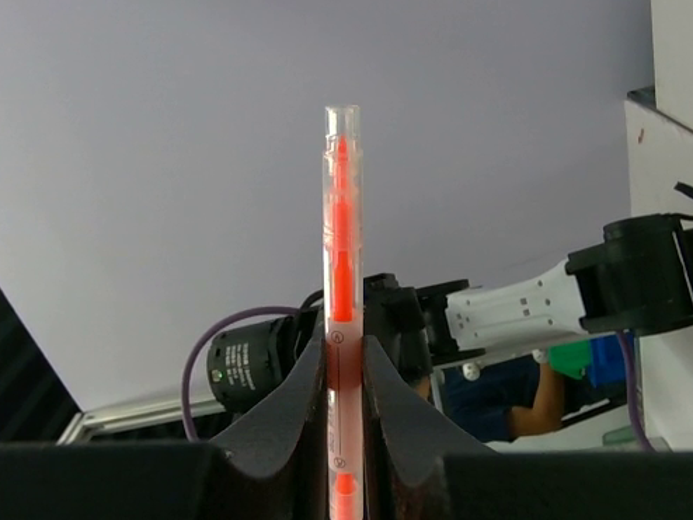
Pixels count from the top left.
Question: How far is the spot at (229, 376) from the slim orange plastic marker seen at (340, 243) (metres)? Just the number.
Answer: 0.239

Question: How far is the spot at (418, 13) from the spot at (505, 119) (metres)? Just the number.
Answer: 0.162

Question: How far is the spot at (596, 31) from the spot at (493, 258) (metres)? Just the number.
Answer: 0.303

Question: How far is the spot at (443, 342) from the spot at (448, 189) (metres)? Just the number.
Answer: 0.228

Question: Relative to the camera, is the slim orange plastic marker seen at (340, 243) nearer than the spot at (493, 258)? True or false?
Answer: True

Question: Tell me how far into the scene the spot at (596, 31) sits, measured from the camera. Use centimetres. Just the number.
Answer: 60.7

